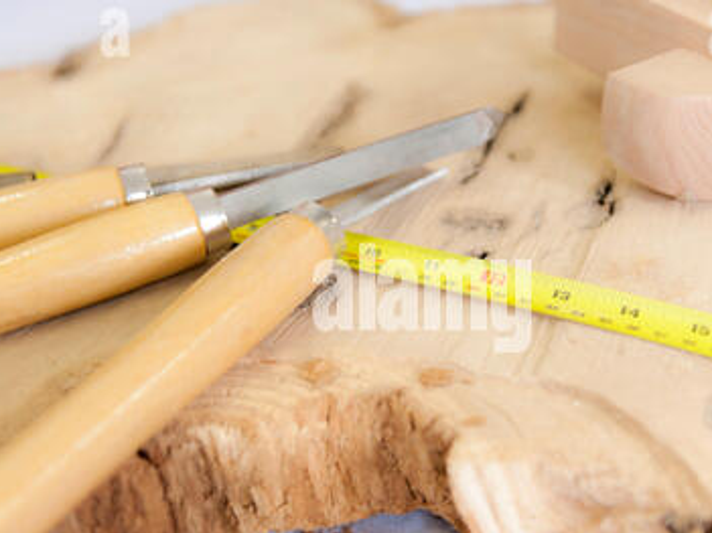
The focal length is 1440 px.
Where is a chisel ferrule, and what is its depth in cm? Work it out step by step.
Location: (211, 219)
Opposite edges: (201, 191), (222, 250)
Span in the image = √((222 − 201)² + (250 − 191)²) = 63 px
True span ≈ 2.1 cm
Distance = focal length × true span ÷ span in the image = 1440 × 2.1 ÷ 63 = 48.0 cm
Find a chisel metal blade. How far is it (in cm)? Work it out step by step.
Location: (360, 167)
Opposite edges: (226, 211), (502, 118)
Span in the image = √((502 − 226)² + (211 − 118)²) = 291 px
True span ≈ 10.6 cm
Distance = focal length × true span ÷ span in the image = 1440 × 10.6 ÷ 291 = 52.5 cm
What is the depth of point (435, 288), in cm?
49.8
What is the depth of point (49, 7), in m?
0.65
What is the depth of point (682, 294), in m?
0.49
